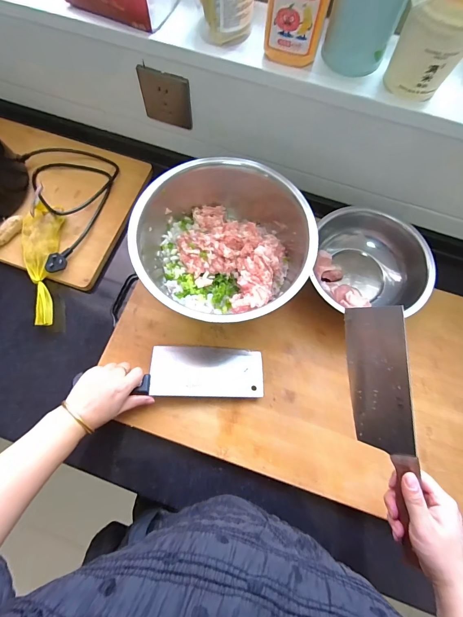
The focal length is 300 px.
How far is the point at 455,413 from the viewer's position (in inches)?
18.92

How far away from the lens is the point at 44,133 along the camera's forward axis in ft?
2.21

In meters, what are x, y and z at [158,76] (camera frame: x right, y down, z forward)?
(-0.115, -0.363, 0.478)

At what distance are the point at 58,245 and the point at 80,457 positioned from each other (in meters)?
0.37

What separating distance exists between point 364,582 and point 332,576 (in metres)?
0.03

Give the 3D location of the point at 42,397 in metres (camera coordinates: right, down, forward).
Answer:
(-0.310, 0.146, 0.500)

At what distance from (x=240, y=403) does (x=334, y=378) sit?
0.16 metres

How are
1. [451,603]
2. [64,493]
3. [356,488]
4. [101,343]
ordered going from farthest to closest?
[64,493] > [101,343] > [356,488] > [451,603]

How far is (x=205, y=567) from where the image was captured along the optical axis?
198 millimetres

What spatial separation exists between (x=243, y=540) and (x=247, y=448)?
0.23 m

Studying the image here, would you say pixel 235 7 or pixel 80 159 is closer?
pixel 235 7

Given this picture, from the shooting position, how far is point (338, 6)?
1.199 feet

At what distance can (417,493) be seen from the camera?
0.33 metres

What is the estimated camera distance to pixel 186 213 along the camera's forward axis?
56.5 centimetres

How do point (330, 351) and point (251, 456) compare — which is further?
point (330, 351)

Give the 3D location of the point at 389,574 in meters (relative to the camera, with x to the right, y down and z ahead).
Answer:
(0.292, 0.491, 0.564)

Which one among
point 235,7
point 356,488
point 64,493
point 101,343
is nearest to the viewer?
point 235,7

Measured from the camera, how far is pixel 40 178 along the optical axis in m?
0.60

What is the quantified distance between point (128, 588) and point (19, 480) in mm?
231

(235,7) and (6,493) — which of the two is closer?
(6,493)

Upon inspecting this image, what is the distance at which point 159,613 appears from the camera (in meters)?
0.17

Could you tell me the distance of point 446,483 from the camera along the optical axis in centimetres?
45.1

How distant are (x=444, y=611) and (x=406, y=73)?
1.943 ft
